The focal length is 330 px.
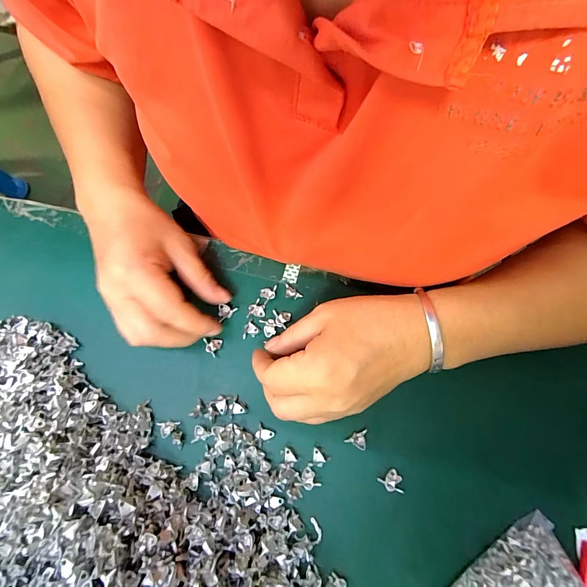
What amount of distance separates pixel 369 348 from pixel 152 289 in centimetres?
14.5

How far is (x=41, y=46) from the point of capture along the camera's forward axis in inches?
10.17

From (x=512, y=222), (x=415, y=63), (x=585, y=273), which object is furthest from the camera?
(x=585, y=273)

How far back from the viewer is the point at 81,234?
312mm

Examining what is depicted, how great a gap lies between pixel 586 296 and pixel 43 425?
0.36 metres

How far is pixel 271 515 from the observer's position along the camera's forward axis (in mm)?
230

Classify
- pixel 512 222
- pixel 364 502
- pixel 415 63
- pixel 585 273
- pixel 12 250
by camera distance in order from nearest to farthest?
pixel 415 63 → pixel 512 222 → pixel 585 273 → pixel 364 502 → pixel 12 250

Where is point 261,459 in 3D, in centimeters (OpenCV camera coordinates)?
(-2.3, 12.3, 24.5)

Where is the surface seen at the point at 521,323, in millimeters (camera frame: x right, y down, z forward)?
(137, 18, 199)

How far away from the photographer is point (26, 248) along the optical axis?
1.026 ft

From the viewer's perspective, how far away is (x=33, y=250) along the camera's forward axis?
1.022 ft

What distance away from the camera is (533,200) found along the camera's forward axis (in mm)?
155

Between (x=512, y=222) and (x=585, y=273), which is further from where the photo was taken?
(x=585, y=273)

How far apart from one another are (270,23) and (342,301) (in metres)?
0.14

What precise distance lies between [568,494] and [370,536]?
14.7 cm

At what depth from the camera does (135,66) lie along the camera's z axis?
0.17 m

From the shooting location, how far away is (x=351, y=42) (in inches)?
4.34

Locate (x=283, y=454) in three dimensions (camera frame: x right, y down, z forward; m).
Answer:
(-0.008, 0.120, 0.248)

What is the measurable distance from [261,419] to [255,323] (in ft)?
0.25

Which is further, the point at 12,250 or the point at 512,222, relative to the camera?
the point at 12,250

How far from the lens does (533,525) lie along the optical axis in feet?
0.74

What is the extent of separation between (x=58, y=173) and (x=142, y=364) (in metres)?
1.38
